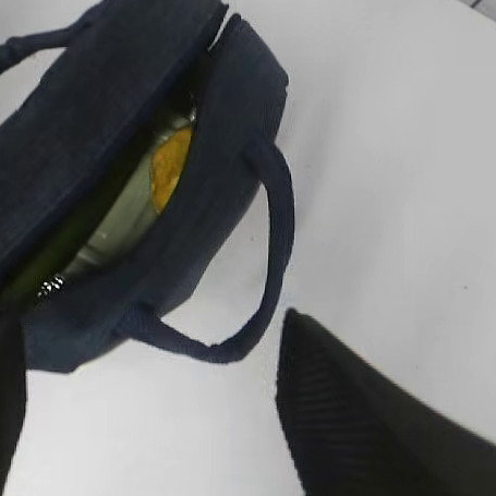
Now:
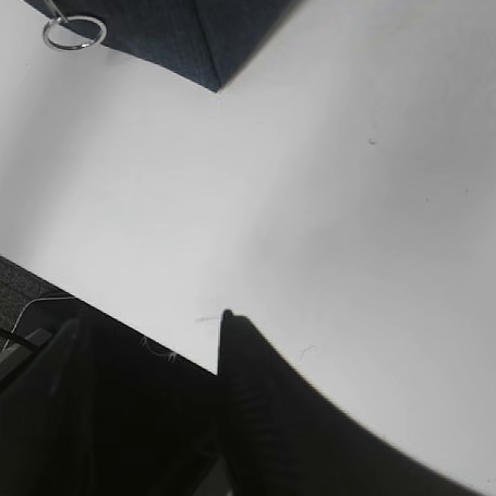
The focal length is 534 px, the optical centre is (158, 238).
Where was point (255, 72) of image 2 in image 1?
[108, 362]
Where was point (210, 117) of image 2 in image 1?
[74, 387]
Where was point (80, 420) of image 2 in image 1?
on the gripper
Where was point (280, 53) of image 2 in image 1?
[126, 353]
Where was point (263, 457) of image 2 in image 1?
on the gripper
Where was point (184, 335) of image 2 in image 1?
out of view
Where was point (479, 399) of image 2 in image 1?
out of view
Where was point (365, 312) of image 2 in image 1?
out of view
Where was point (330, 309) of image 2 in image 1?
out of view
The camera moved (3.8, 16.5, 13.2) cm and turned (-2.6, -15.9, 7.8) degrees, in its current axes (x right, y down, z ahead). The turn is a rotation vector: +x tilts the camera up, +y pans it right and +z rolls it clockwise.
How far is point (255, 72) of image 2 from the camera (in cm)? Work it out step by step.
In image 1: (108, 362)
Lens distortion: small
With the camera's turn undone = (108, 362) rotated by (2.6, 15.9, -7.8) degrees = (273, 334)
Disparity in y = 334 - 72 = 262 px
Pixels from centre = 334 - 238 = 96 px
Depth = (focal length × move down - pixels from centre × move ahead) / disparity = (534 × 16.5 - 96 × 13.2) / 262 = (8811 - 1267.2) / 262 = 7543.8 / 262 = 28.8 cm
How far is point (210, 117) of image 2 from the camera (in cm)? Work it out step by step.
In image 1: (74, 387)
Lens distortion: small
With the camera's turn undone = (74, 387) rotated by (2.6, 15.9, -7.8) degrees = (242, 361)
Disparity in y = 361 - 117 = 244 px
Pixels from centre = 361 - 238 = 123 px
Depth = (focal length × move down - pixels from centre × move ahead) / disparity = (534 × 16.5 - 123 × 13.2) / 244 = (8811 - 1623.6) / 244 = 7187.4 / 244 = 29.5 cm
